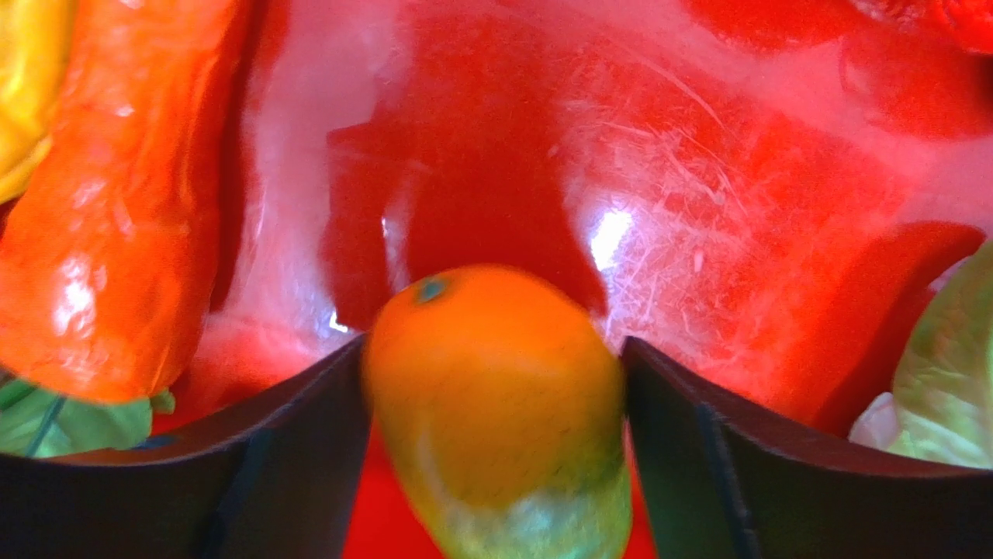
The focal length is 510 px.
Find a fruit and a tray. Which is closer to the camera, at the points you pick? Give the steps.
Fruit: at (496, 407), depth ≈ 11.1 cm
Tray: at (723, 175), depth ≈ 14.6 cm
Depths: 11.1 < 14.6
Closer: fruit
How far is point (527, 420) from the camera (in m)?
0.111
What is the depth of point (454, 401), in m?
0.112
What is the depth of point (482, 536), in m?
0.113
